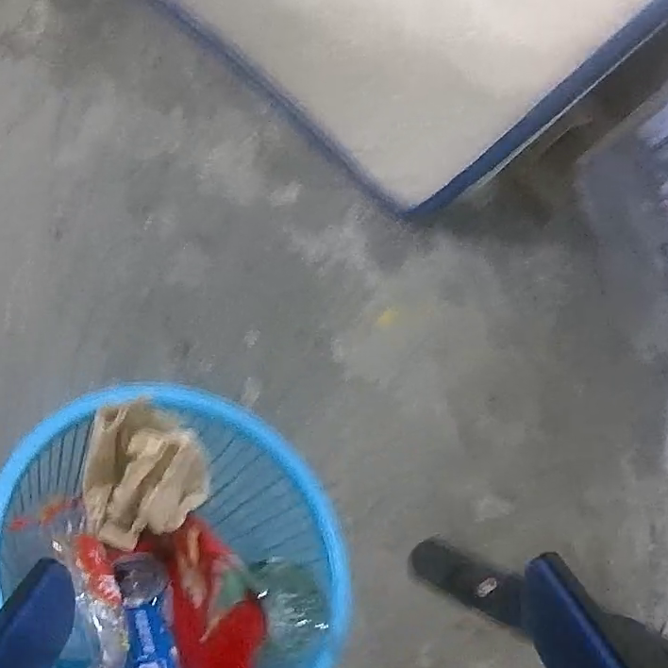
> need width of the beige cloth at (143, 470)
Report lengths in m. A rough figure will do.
Somewhere near 0.08 m.
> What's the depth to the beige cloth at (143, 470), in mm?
Roughly 350 mm.
